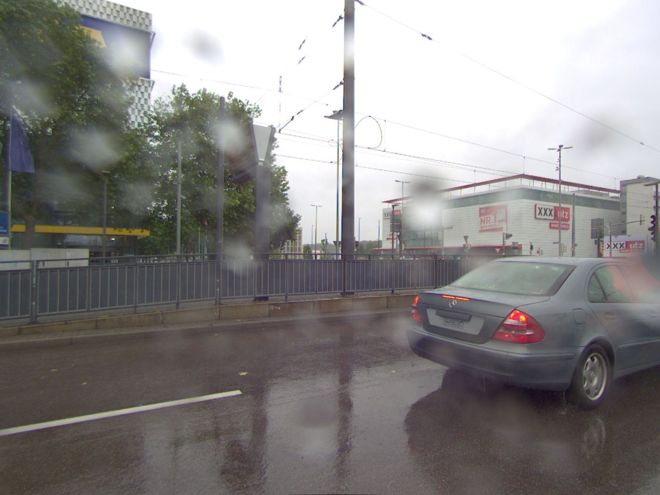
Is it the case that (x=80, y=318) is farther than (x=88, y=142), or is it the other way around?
(x=88, y=142)

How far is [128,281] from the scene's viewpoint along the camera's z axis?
23.3 feet

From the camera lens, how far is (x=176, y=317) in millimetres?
7328

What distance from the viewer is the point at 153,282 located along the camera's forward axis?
23.8 feet

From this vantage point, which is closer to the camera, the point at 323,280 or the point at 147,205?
the point at 323,280

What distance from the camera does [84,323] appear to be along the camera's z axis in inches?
260

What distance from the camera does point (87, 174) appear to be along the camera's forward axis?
101ft

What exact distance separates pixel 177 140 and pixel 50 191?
104 ft

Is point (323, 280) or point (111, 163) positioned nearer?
point (323, 280)

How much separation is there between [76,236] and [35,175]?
19688mm

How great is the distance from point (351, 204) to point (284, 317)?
3268mm

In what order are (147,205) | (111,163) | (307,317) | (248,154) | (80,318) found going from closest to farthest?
(80,318) < (307,317) < (248,154) < (111,163) < (147,205)

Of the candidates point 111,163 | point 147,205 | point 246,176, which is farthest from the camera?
point 147,205

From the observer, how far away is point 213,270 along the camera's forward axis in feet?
25.7

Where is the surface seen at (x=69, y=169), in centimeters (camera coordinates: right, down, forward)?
(-1965, -563, 3101)

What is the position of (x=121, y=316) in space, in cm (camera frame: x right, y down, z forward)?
(-351, 112, 689)

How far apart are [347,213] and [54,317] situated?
6.04m

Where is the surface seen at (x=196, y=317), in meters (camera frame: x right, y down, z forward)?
(-2.46, 1.23, 7.53)

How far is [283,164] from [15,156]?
67.1 feet

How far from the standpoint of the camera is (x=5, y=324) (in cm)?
619

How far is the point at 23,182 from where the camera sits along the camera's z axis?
3375 centimetres

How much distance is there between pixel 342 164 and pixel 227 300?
417cm

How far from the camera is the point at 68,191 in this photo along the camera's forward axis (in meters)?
33.0
